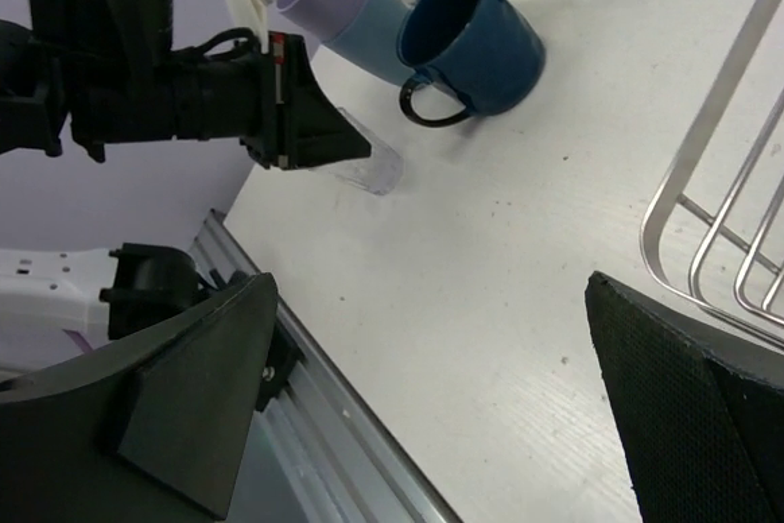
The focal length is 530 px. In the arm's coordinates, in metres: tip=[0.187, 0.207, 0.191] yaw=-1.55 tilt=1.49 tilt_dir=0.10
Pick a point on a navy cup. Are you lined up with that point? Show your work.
Navy cup: pixel (468, 43)
Spot straight below the gripper: (684, 390)
Error right in the image ~ -0.057 m
Error up in the image ~ 0.230 m
Image right, in the arm's axes = (cos(yaw), sin(yaw)) = (cos(-1.55), sin(-1.55)) = (0.021, -1.000)
Image up, in the arm's axes = (-sin(yaw), cos(yaw)) = (1.000, 0.021)
Move = error right * image right + error up * image up = -0.057 * (0.021, -1.000) + 0.230 * (1.000, 0.021) = (0.229, 0.062) m
Goal = tip + move = (0.187, 0.207) + (0.229, 0.062) = (0.416, 0.269) m
Length of the move = sqrt(0.229**2 + 0.062**2) = 0.237 m
Lined up (within 0.02 m)? 0.237 >= 0.02, so no
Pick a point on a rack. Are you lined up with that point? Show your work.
Rack: pixel (755, 290)
Spot straight below the gripper: (684, 390)
Error right in the image ~ 0.045 m
Error up in the image ~ 0.039 m
Image right, in the arm's axes = (cos(yaw), sin(yaw)) = (cos(-1.55), sin(-1.55)) = (0.021, -1.000)
Image up, in the arm's axes = (-sin(yaw), cos(yaw)) = (1.000, 0.021)
Move = error right * image right + error up * image up = 0.045 * (0.021, -1.000) + 0.039 * (1.000, 0.021) = (0.040, -0.044) m
Goal = tip + move = (0.187, 0.207) + (0.040, -0.044) = (0.227, 0.163) m
Length of the move = sqrt(0.040**2 + (-0.044)**2) = 0.059 m
Lined up (within 0.02 m)? 0.059 >= 0.02, so no
